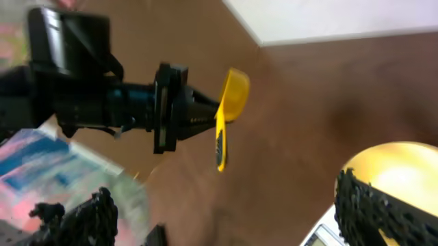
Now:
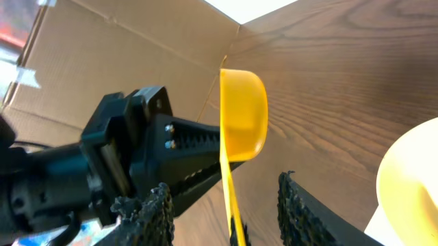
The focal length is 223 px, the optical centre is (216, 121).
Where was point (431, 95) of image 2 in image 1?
[389, 136]
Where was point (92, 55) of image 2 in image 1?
[126, 33]
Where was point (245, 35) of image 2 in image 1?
[261, 56]
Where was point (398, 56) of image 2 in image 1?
[375, 104]
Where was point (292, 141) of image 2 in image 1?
[281, 150]
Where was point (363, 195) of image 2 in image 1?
[326, 196]
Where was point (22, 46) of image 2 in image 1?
[69, 7]
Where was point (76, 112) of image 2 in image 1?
hidden
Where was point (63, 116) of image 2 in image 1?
hidden
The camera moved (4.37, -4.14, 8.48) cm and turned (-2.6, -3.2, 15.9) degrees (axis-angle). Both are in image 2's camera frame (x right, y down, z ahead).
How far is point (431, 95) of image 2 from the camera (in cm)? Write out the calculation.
Same point in image 1: (389, 136)
Lens distortion: small
Without the rotation = (389, 136) rotated by (2.6, 3.2, -15.9) degrees = (406, 74)
Parallax in x = 406 - 431 = -25 px
Pixels from centre = 406 - 216 = 190 px
Depth = (focal length × move right - pixels from centre × move ahead) / parallax = (223 × 4.37 - 190 × 8.48) / (-25) = (974.51 - 1611.2) / (-25) = -636.69 / (-25) = 25.5 cm
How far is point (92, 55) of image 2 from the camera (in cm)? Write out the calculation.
Same point in image 1: (126, 33)
Lens distortion: small
Without the rotation = (126, 33) rotated by (2.6, 3.2, -15.9) degrees = (117, 50)
Parallax in x = 117 - 92 = 25 px
Pixels from centre = 117 - 216 = -99 px
Depth = (focal length × move right - pixels from centre × move ahead) / parallax = (223 × 4.37 - (-99) × 8.48) / 25 = (974.51 - (-839.52)) / 25 = 1814.03 / 25 = 72.6 cm
